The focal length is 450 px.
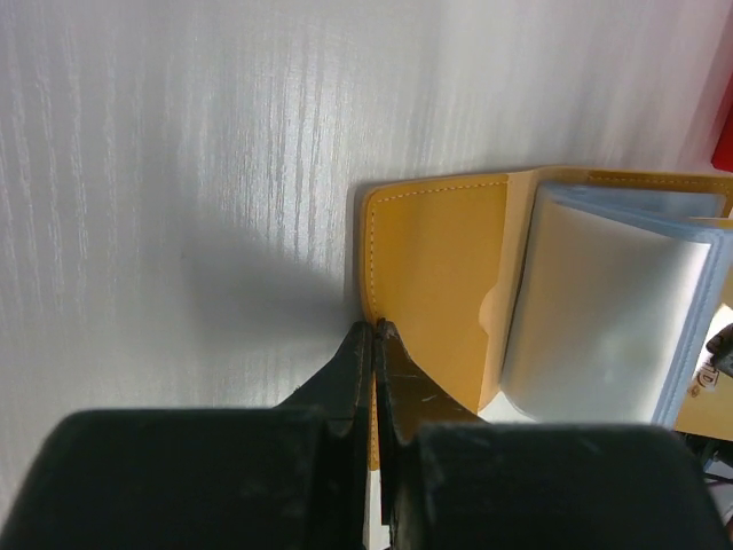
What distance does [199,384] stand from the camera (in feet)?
0.418

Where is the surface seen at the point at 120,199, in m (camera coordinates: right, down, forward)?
(-0.056, -0.017, 0.099)

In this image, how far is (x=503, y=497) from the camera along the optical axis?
0.099 ft

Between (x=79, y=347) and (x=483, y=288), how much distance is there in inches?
5.11

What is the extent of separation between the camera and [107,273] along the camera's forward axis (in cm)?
10.3

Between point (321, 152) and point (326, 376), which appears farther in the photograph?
point (321, 152)

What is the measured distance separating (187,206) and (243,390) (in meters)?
0.059

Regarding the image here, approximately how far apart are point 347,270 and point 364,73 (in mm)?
56

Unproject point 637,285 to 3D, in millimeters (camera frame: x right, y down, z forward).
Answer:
(85, 3, 142)

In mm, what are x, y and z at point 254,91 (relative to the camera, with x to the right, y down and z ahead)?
(-28, -44, 105)

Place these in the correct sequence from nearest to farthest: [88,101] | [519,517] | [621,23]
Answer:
[519,517], [88,101], [621,23]

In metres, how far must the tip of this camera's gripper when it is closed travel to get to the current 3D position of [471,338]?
0.047

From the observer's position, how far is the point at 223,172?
0.109 m

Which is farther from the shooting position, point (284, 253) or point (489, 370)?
point (489, 370)

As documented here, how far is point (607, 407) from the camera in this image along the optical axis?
6.26 inches

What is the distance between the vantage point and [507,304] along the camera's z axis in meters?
0.183

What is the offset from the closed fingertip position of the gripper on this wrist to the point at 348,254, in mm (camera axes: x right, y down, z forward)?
(-8, -26, -12)

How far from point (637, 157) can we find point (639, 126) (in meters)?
0.014

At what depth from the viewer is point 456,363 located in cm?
17.6

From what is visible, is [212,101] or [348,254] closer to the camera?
[212,101]

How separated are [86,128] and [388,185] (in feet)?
0.251

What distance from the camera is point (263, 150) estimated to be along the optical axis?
0.366 feet

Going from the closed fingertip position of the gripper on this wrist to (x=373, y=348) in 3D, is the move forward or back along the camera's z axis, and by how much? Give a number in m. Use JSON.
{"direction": "back", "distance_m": 0.030}

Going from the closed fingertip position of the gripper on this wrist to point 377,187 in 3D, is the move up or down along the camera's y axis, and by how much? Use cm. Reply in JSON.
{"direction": "up", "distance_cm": 4.5}

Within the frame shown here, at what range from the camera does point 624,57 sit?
169mm

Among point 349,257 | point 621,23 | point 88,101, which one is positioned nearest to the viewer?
point 88,101

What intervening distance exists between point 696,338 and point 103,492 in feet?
0.516
